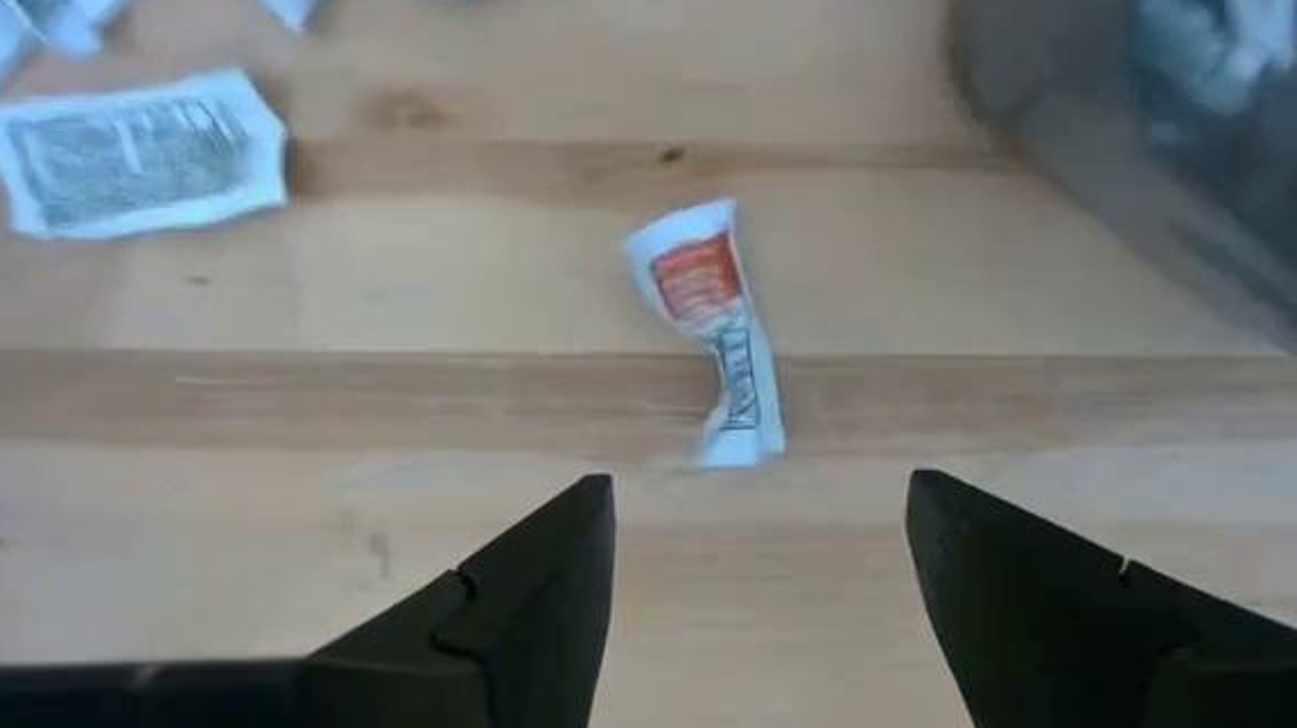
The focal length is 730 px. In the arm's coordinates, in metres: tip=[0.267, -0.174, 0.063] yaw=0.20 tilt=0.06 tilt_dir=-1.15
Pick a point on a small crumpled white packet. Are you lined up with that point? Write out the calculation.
Small crumpled white packet: pixel (706, 326)
Going straight down, the gripper lands at: (730, 342)
Offset right in the image ≈ -0.005 m
Offset up in the image ≈ 0.003 m
Image right, in the arm's axes = (cos(yaw), sin(yaw)) = (cos(0.20), sin(0.20)) = (0.980, 0.199)
Image up, in the arm's axes = (-sin(yaw), cos(yaw)) = (-0.199, 0.980)
Move = offset right * image right + offset up * image up = -0.005 * (0.980, 0.199) + 0.003 * (-0.199, 0.980) = (-0.005, 0.002) m
Goal = tip + move = (0.267, -0.174) + (-0.005, 0.002) = (0.262, -0.172) m
Distance to move = sqrt((-0.005)^2 + 0.002^2) = 0.005 m
Lined up (within 0.02 m)? 0.005 < 0.02, so yes
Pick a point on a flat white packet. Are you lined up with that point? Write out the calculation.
Flat white packet: pixel (134, 157)
Going straight down, the gripper lands at: (730, 342)
Offset right in the image ≈ -0.127 m
Offset up in the image ≈ 0.042 m
Image right, in the arm's axes = (cos(yaw), sin(yaw)) = (cos(0.20), sin(0.20)) = (0.980, 0.199)
Image up, in the arm's axes = (-sin(yaw), cos(yaw)) = (-0.199, 0.980)
Move = offset right * image right + offset up * image up = -0.127 * (0.980, 0.199) + 0.042 * (-0.199, 0.980) = (-0.133, 0.016) m
Goal = tip + move = (0.267, -0.174) + (-0.133, 0.016) = (0.134, -0.158) m
Distance to move = sqrt((-0.133)^2 + 0.016^2) = 0.134 m
Lined up (within 0.02 m)? 0.134 >= 0.02, so no
